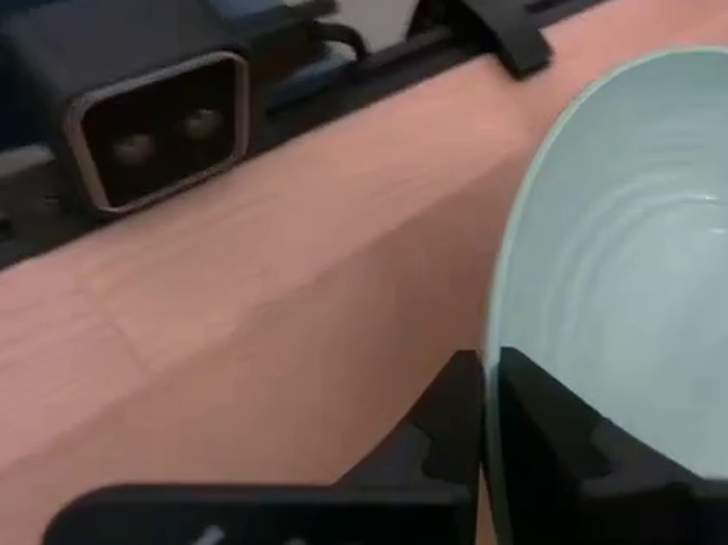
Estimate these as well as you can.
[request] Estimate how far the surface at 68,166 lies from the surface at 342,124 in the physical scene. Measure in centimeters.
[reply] The segment joining the surface at 342,124 and the surface at 68,166 has a length of 8.9 cm.
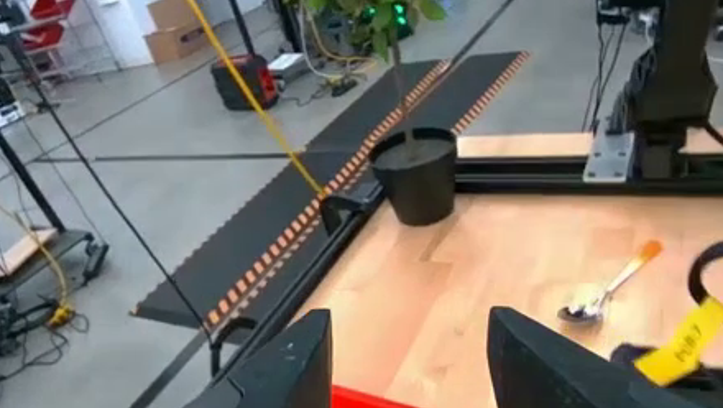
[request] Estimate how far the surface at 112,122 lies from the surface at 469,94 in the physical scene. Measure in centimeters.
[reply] The segment joining the surface at 469,94 and the surface at 112,122 has a length of 355.2 cm.
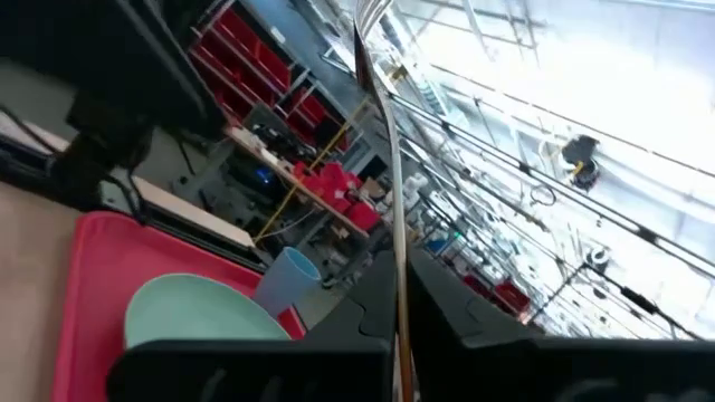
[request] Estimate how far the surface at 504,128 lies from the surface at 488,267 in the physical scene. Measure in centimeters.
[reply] The segment joining the surface at 488,267 and the surface at 504,128 has a length of 180.4 cm.
